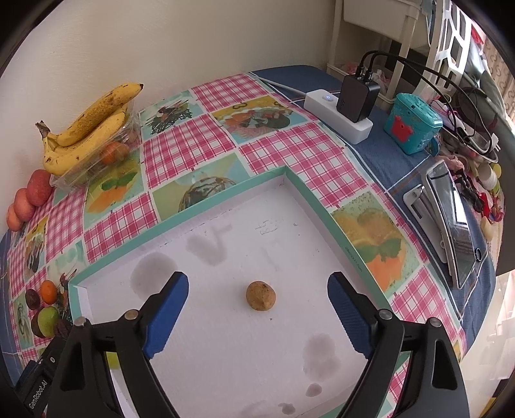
<question>In a list sorted by decreasing x-coordinate, would an object exactly at the image centre come before or after the white power strip?
A: after
B: before</question>
<answer>A</answer>
<question>If a waterline drawn on the image rose steadily from its bottom edge, which of the small brown round fruit @ [261, 296] or the white power strip would it reach last?
A: the white power strip
B: the small brown round fruit</question>
<answer>A</answer>
<question>After a quarter turn clockwise of the image, which of the small brown round fruit @ [261, 296] or the white power strip lies closer to the left edge?
A: the small brown round fruit
B: the white power strip</question>
<answer>A</answer>
<question>Which half of the photo could be discarded by mistake without losing the white power strip, left or right?
A: right
B: left</question>
<answer>B</answer>
<question>Of the statements the small brown round fruit @ [261, 296] is nearer or the white power strip is nearer, regarding closeness to the lens, which one holds?
A: the white power strip is nearer
B: the small brown round fruit is nearer</question>
<answer>B</answer>
